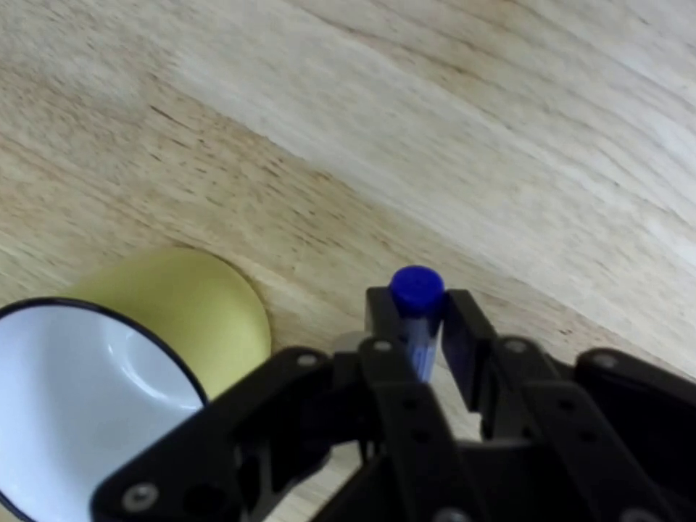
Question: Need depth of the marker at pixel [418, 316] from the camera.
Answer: The marker at pixel [418, 316] sits about 17 centimeters away.

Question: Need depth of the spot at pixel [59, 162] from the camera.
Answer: The spot at pixel [59, 162] sits about 24 centimeters away.

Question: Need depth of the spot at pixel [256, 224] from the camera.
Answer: The spot at pixel [256, 224] sits about 23 centimeters away.

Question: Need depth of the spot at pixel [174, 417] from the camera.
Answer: The spot at pixel [174, 417] sits about 25 centimeters away.

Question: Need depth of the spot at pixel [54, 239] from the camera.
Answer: The spot at pixel [54, 239] sits about 25 centimeters away.

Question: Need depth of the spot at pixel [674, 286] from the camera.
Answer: The spot at pixel [674, 286] sits about 22 centimeters away.

